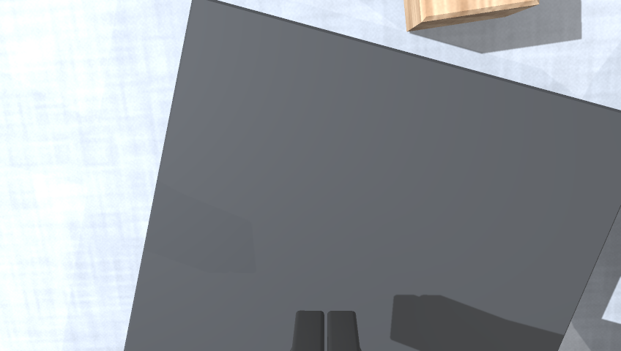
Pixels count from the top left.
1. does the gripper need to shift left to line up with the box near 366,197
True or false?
False.
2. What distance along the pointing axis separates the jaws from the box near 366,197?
Approximately 2.7 cm.
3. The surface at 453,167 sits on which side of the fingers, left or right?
Right.
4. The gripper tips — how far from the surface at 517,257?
Approximately 6.1 cm.
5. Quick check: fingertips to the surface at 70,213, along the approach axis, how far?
Approximately 5.3 cm.
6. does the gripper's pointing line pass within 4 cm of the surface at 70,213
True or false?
False.
